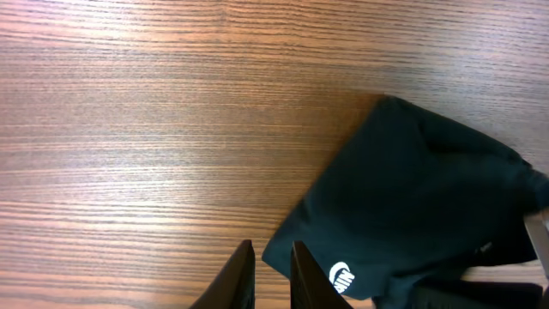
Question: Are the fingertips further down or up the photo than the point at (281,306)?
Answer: Up

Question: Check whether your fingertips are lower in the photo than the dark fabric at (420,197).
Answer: Yes

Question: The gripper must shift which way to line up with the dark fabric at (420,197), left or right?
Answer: Right

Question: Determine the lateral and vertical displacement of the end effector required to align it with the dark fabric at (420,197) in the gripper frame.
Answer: Right by 10.3 centimeters / down by 4.0 centimeters

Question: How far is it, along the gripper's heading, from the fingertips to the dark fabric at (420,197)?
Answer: 9.1 centimeters

